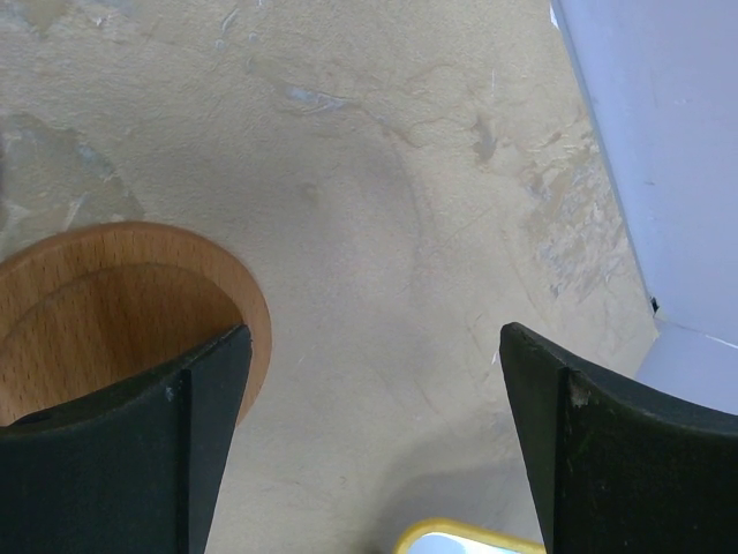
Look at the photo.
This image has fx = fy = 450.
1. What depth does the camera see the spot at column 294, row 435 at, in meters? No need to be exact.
About 0.19 m
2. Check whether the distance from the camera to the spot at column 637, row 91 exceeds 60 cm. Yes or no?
No
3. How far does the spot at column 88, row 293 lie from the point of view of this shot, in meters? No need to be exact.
About 0.12 m
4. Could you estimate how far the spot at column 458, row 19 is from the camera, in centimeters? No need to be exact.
About 18 cm
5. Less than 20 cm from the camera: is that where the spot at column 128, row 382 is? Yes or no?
Yes
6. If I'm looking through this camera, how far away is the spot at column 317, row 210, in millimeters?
About 164 mm
